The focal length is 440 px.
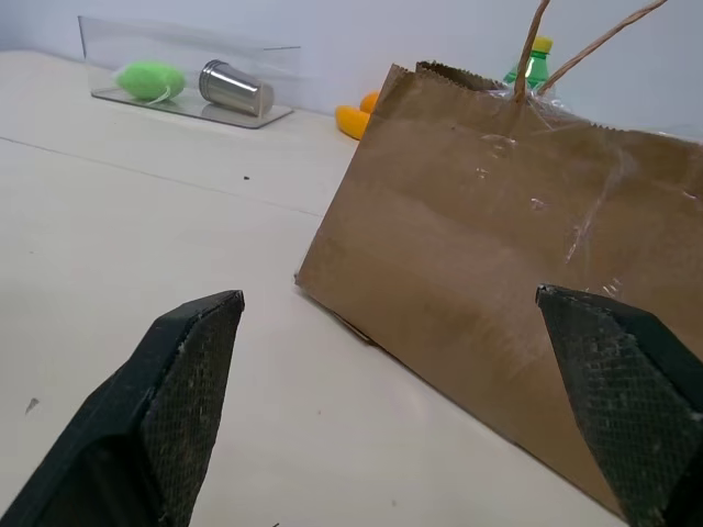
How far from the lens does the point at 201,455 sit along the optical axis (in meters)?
0.077

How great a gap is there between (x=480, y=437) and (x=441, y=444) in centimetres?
1.9

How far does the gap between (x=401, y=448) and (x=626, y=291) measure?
0.107 meters

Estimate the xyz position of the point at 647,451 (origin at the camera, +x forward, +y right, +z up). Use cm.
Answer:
(6.6, 4.6, -2.9)

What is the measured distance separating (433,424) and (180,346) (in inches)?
5.63

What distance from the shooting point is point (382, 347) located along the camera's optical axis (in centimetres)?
22.4

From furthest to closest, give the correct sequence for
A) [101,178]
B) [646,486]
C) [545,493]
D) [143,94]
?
[143,94]
[101,178]
[545,493]
[646,486]

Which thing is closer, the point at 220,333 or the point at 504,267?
the point at 220,333

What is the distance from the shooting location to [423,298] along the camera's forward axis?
0.204 metres

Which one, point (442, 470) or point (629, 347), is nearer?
point (629, 347)

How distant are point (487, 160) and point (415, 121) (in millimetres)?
43

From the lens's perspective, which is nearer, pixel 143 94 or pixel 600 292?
pixel 600 292

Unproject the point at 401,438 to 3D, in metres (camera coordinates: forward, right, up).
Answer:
(0.176, 0.022, -0.072)

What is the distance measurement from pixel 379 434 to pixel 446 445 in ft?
0.091

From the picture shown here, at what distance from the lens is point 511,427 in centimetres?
18.2

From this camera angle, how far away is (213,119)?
0.563 m

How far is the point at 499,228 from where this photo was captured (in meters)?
0.185

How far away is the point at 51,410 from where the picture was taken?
0.161 metres

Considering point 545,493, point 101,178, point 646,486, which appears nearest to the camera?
point 646,486

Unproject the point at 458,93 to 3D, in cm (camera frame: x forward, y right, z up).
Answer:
(20.1, 5.1, 7.9)

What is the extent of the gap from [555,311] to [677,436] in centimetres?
3.8

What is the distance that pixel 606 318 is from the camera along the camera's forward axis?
76 mm

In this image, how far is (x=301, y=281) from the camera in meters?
0.248
